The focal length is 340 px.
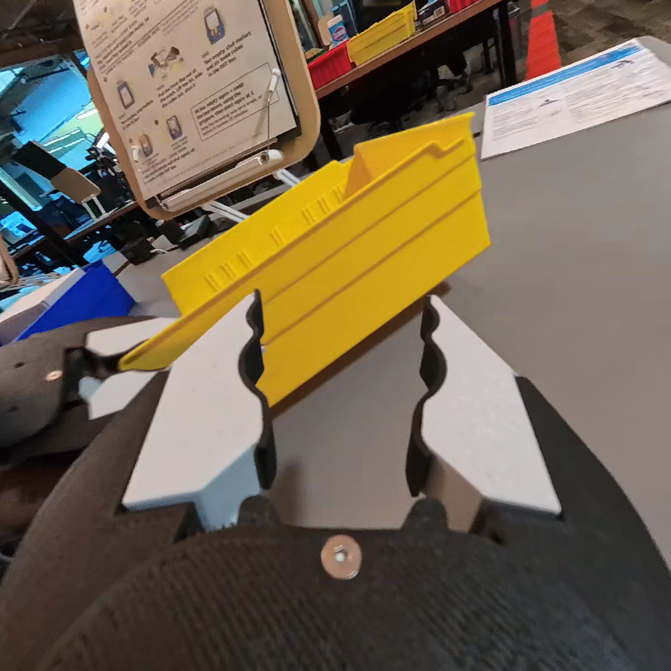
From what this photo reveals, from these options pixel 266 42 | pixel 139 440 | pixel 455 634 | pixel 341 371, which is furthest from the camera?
pixel 266 42

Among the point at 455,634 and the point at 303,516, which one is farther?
the point at 303,516

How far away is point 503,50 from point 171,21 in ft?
6.032

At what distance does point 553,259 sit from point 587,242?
30 mm

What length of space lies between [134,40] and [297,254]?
470mm

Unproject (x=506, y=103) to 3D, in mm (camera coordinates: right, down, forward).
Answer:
(296, -401, 559)

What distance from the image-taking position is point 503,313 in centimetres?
26.5

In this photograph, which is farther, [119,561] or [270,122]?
[270,122]

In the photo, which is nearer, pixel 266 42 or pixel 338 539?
pixel 338 539

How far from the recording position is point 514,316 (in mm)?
258

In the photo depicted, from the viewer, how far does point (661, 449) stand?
0.542ft

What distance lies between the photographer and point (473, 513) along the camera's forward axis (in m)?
0.065

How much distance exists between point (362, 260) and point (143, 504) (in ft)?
0.656

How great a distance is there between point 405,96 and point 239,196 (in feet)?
4.197

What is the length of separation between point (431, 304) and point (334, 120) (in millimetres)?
4980

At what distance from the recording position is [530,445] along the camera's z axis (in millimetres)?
70

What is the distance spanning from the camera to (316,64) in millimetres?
1589

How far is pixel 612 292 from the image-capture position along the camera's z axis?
0.768 ft

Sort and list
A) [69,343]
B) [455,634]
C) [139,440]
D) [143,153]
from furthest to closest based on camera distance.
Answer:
1. [143,153]
2. [69,343]
3. [139,440]
4. [455,634]

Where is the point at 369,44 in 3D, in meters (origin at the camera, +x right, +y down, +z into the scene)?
(0.159, -1.347, 1.508)

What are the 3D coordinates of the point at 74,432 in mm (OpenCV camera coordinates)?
(-132, 49, 177)

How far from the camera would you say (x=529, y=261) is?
291 millimetres

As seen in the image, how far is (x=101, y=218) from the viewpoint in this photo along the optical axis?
2.565 meters
